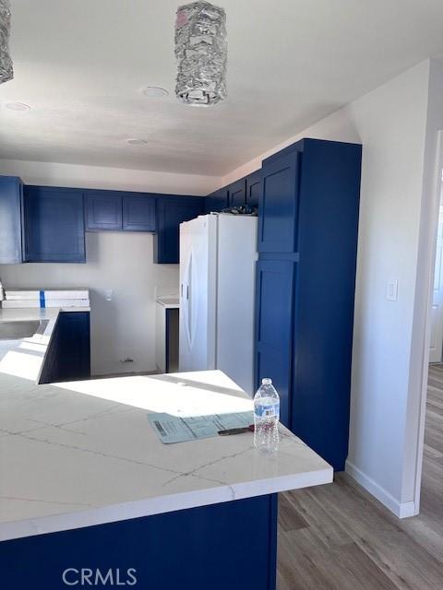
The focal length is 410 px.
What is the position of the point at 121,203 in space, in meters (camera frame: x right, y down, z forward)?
(-1.07, -0.98, 4.32)

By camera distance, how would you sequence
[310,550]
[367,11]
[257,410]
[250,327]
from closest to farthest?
[257,410]
[367,11]
[310,550]
[250,327]

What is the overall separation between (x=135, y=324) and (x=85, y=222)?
127 centimetres

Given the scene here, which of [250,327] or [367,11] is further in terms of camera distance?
[250,327]

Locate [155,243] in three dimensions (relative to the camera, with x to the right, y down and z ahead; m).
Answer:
(-0.75, -0.59, 4.64)

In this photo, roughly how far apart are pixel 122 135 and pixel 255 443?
284 centimetres

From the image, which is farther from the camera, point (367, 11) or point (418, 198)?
point (418, 198)

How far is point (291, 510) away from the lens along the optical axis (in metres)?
2.23

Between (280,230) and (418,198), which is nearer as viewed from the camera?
(418,198)

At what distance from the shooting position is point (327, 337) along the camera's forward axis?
8.25 ft

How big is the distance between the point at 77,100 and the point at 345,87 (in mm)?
1609

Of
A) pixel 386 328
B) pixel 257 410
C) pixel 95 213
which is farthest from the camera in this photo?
pixel 95 213

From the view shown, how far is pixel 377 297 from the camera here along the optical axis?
7.70ft

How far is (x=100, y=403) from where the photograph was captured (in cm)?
135

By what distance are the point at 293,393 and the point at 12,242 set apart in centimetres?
284

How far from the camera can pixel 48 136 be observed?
3332 mm

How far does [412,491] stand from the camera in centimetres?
218

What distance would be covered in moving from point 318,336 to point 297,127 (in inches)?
62.1

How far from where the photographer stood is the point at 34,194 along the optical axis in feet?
13.3

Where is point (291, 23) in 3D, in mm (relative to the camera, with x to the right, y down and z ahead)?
(287, -1120, 1673)

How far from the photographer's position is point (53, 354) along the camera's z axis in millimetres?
3062

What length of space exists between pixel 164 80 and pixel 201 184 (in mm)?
2614

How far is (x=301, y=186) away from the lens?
2395 millimetres
